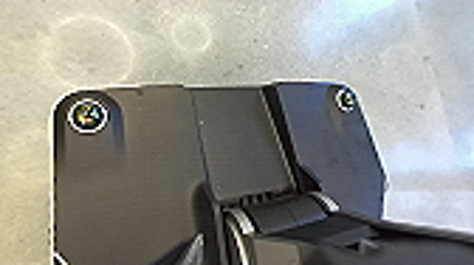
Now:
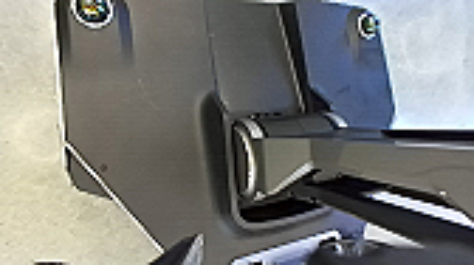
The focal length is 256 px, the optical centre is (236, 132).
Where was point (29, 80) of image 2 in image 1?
[25, 171]
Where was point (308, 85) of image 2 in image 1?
[297, 164]
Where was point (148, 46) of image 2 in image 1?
[140, 144]
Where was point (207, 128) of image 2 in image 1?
[199, 220]
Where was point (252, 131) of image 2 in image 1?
[242, 223]
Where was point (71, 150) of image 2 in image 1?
[60, 260]
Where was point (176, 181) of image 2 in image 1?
out of view
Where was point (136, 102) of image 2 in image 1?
[128, 201]
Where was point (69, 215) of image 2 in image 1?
out of view
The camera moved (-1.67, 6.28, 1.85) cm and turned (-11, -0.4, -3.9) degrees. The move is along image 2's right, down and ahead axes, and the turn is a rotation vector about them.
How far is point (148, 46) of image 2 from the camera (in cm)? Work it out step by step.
Same point in image 1: (140, 144)
Lens distortion: small
With the camera's turn undone = (140, 144) rotated by (11, 0.4, 3.9) degrees = (142, 88)
Shift in y = 88 - 46 = 42 px
Pixels from centre = 88 - 132 = -44 px
Depth = (focal length * move down - pixels from centre * move ahead) / shift = (256 * 6.28 - (-44) * 1.85) / 42 = (1607.68 - (-81.4)) / 42 = 1689.08 / 42 = 40.2 cm
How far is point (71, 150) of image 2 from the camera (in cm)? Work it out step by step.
Same point in image 1: (60, 260)
Lens distortion: small
With the camera's turn undone = (60, 260) rotated by (11, 0.4, 3.9) degrees = (68, 192)
Shift in y = 192 - 150 = 42 px
Pixels from centre = 192 - 132 = 60 px
Depth = (focal length * move down - pixels from centre * move ahead) / shift = (256 * 6.28 - 60 * 1.85) / 42 = (1607.68 - 111) / 42 = 1496.68 / 42 = 35.6 cm
